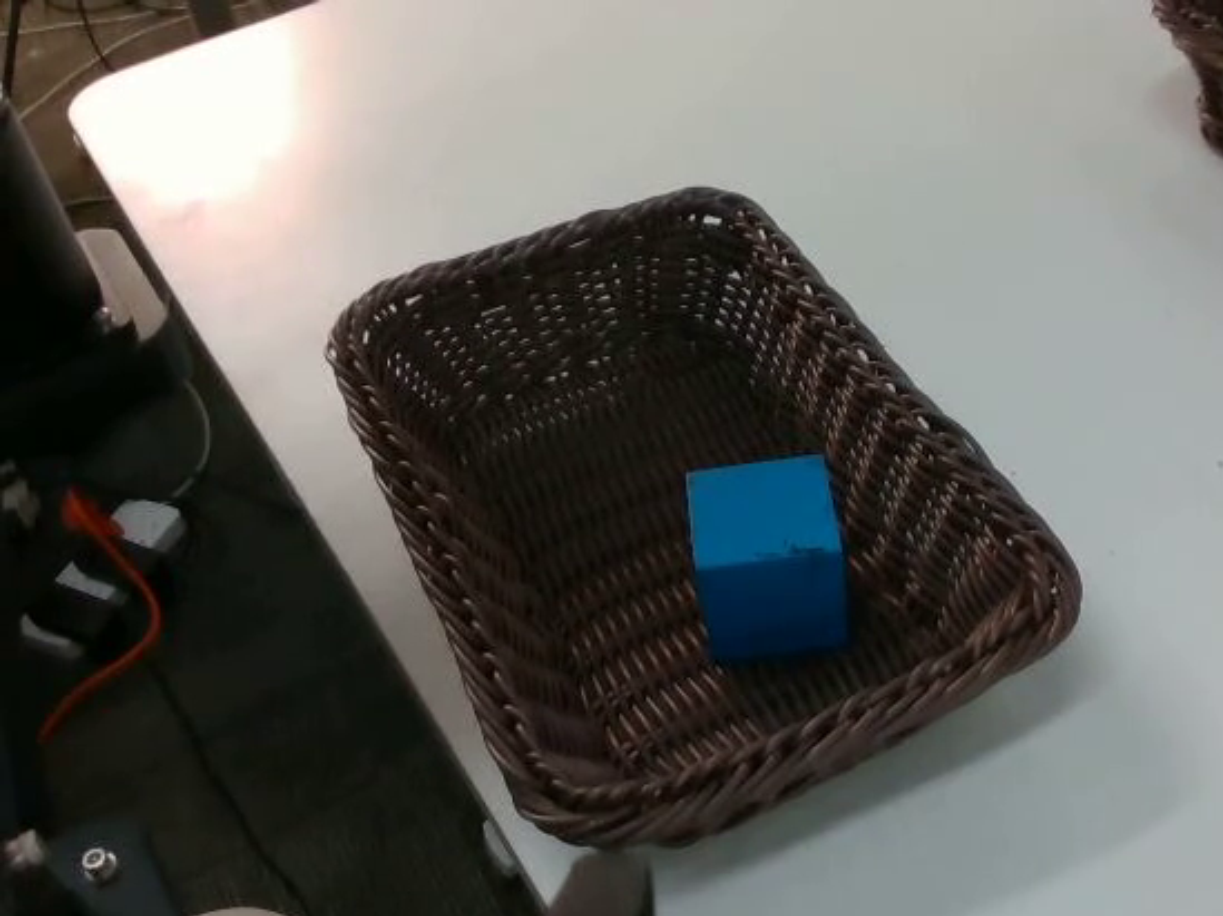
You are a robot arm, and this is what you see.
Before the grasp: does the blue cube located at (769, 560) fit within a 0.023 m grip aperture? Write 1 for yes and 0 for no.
0
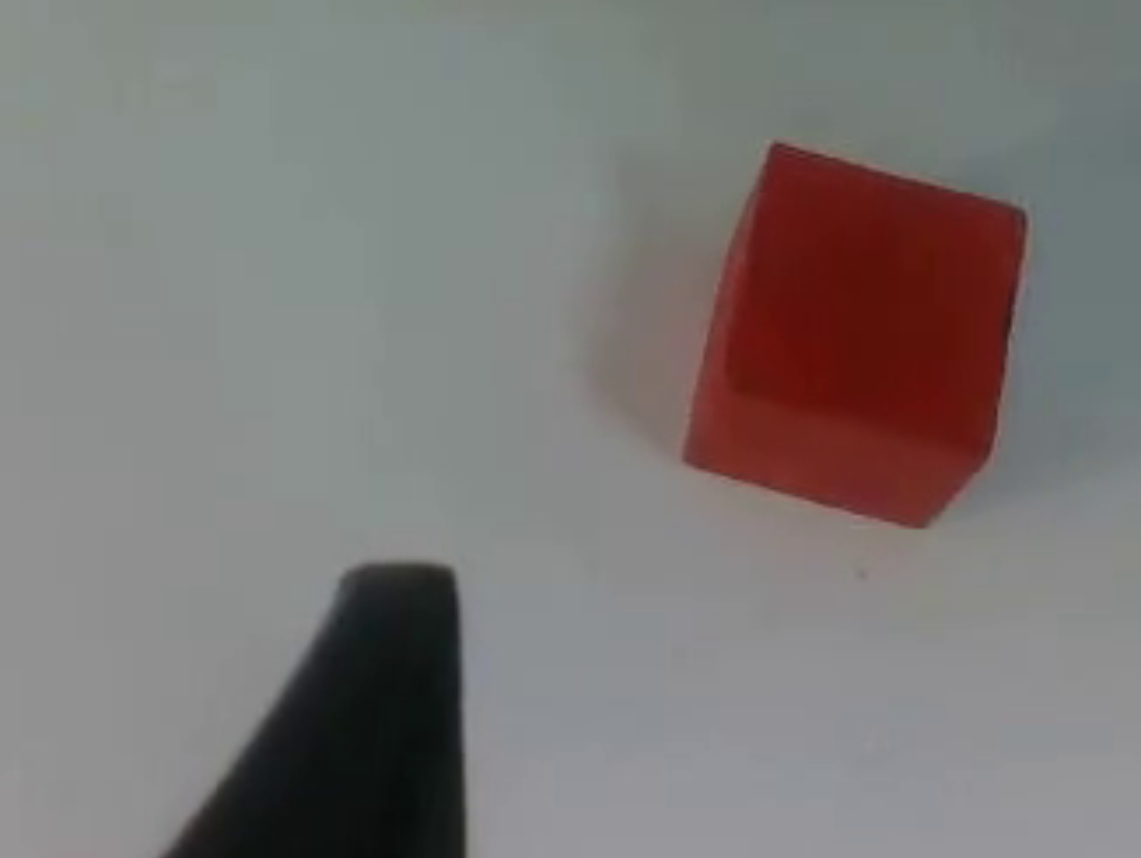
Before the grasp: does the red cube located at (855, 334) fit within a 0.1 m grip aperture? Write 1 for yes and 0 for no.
1
